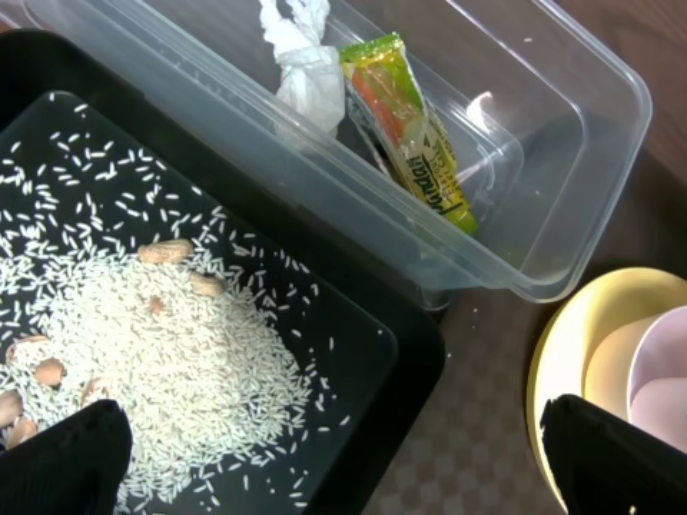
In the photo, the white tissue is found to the left of the gripper.
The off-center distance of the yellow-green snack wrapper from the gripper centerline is 38 mm right.
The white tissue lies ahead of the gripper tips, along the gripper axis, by 195 mm.
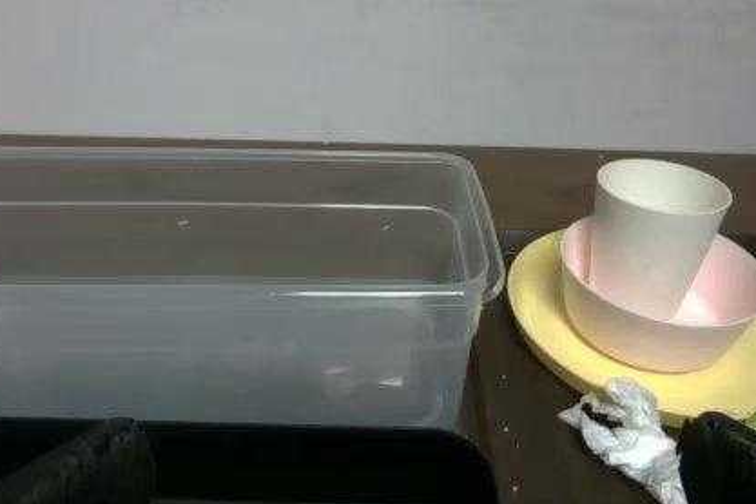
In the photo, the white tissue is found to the right of the gripper.
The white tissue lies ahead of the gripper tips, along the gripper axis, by 129 mm.
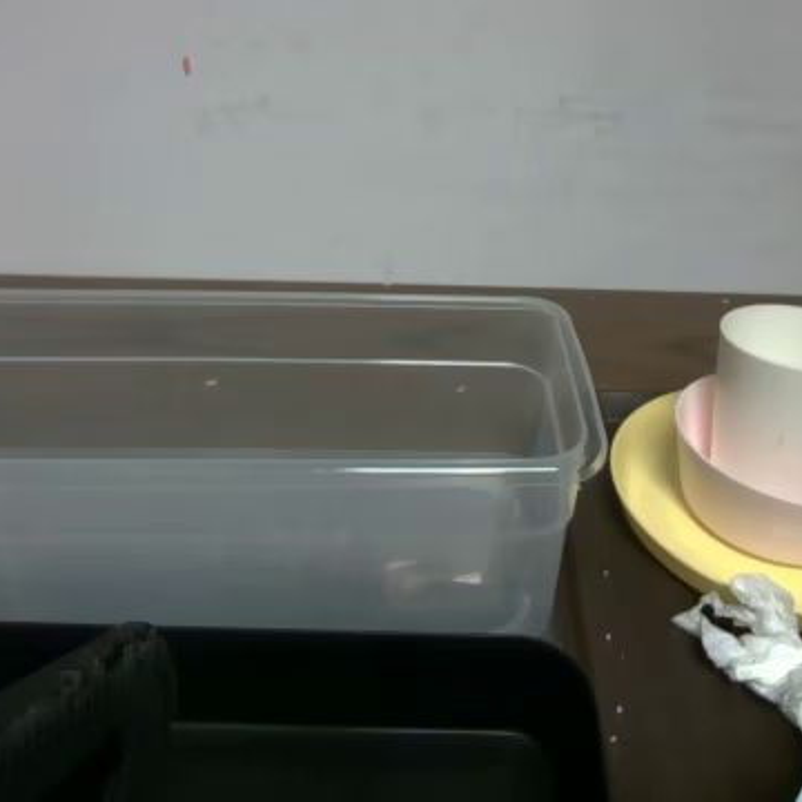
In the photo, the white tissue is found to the right of the gripper.
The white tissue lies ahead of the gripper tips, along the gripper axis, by 129 mm.
